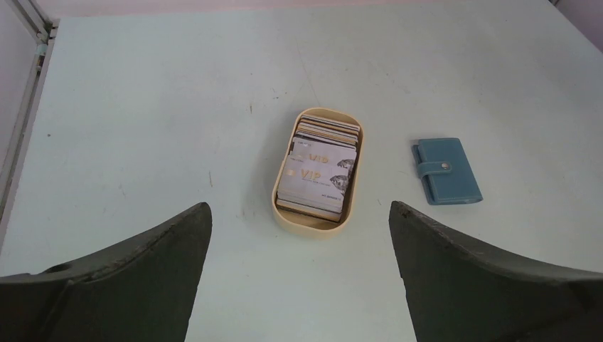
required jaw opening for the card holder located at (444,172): 77mm
